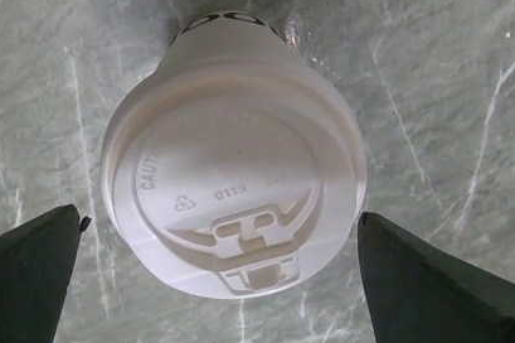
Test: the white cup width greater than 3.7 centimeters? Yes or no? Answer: Yes.
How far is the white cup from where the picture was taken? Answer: Around 14.6 centimeters.
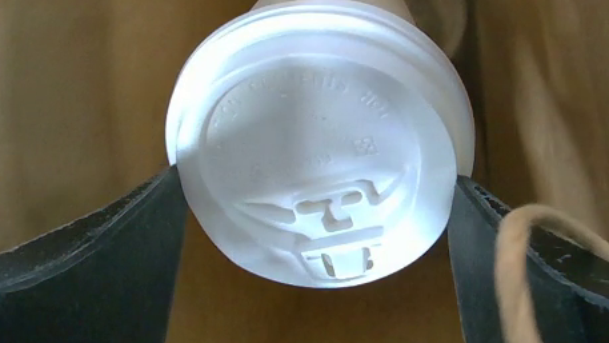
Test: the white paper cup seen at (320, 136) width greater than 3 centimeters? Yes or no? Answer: Yes.
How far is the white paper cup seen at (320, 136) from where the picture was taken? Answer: Around 13.4 centimeters.
